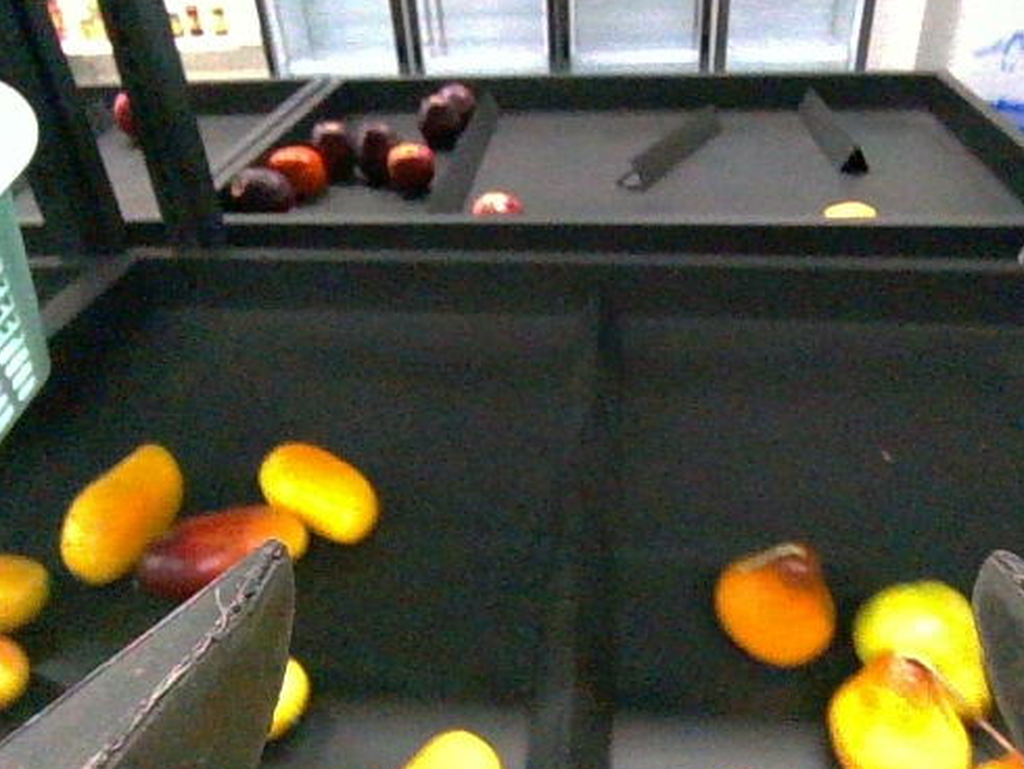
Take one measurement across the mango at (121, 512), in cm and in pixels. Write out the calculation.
Actual size ≈ 12.2 cm
Edge pixels: (71, 572), (170, 456)
Size in the image = √((170 - 71)² + (572 - 456)²) = 153 px
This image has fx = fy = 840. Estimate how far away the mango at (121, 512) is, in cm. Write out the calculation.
Distance = focal length × actual size / size in the image = 840 × 12.2 / 153 = 67.0 cm
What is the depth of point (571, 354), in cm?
89.7
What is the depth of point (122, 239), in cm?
102.5
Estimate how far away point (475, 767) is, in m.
0.464
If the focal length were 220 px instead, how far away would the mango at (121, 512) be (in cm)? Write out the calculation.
Distance = focal length × actual size / size in the image = 220 × 12.2 / 153 = 17.5 cm
